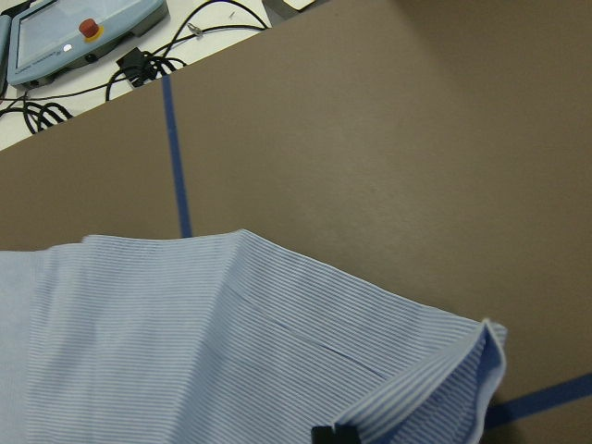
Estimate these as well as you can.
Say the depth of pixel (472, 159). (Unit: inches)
12.3

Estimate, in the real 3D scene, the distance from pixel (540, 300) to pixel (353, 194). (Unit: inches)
5.6

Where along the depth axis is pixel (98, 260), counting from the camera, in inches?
14.6

